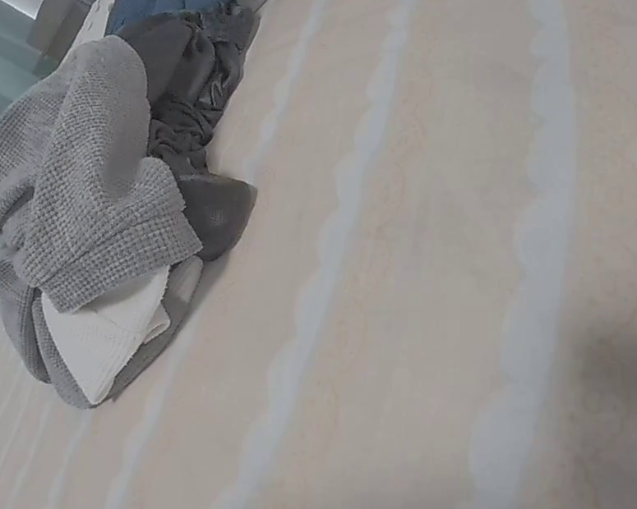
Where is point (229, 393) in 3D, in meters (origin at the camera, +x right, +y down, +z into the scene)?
(-0.033, 0.054, 0.162)

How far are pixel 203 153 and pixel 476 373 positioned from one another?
0.755 ft

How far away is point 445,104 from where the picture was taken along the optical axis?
178 millimetres

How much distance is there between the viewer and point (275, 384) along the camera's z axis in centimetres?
15.2

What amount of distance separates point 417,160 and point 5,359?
53.3cm

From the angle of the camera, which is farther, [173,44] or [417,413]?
[173,44]

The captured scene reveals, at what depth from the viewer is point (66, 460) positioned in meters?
0.211

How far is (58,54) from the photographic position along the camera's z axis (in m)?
1.274

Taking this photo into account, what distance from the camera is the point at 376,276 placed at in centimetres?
15.3

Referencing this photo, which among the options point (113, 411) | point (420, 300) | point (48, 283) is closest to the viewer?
point (420, 300)

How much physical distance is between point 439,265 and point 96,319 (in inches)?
6.21

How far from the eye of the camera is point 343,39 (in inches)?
10.18

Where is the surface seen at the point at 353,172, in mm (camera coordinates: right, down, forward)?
(15, -34, 190)

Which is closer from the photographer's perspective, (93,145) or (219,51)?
(93,145)

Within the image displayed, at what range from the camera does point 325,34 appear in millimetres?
277

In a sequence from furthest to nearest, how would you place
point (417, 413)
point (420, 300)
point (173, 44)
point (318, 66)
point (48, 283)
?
point (173, 44)
point (318, 66)
point (48, 283)
point (420, 300)
point (417, 413)

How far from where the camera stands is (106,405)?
214mm

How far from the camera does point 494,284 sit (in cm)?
12.7

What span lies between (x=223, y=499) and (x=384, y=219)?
0.117 metres

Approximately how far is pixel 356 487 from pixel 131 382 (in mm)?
150

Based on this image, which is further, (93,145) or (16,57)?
(16,57)

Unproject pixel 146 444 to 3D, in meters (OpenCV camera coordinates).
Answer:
(-0.077, 0.087, 0.174)

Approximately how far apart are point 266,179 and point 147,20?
188 mm
